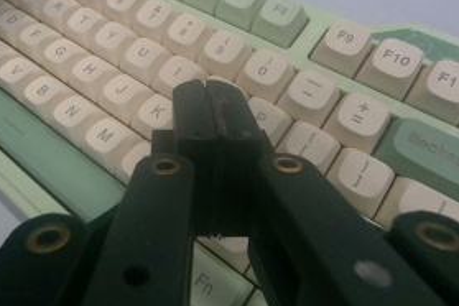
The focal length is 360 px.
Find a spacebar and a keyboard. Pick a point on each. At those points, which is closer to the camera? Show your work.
Spacebar: pixel (76, 181), depth ≈ 12.7 cm
Keyboard: pixel (37, 53), depth ≈ 16.2 cm
Comparison: 12.7 < 16.2
Closer: spacebar
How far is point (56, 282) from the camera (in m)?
0.050
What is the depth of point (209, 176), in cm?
8.3
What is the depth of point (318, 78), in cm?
13.0
